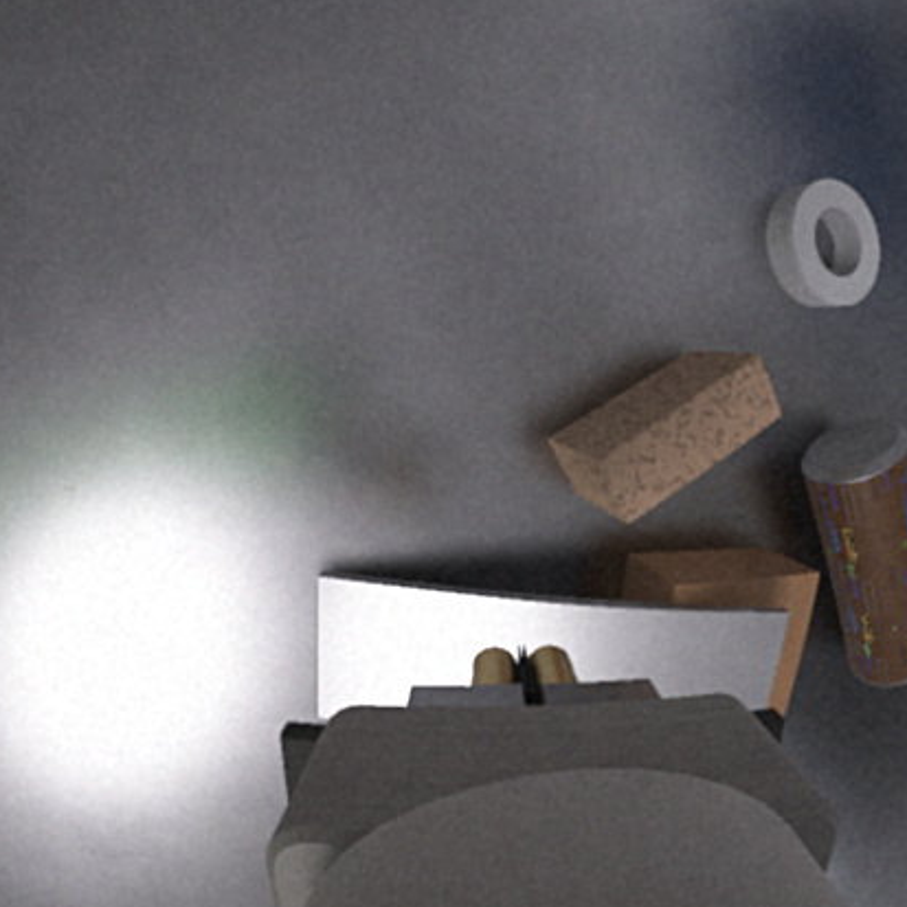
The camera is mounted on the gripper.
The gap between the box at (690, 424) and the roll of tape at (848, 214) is 0.059 m.
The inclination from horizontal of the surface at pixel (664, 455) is 0 deg.
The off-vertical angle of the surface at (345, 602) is 72 deg.
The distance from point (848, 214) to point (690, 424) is 0.144 m.
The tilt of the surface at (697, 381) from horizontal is 89 deg.
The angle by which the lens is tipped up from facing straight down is 15 deg.
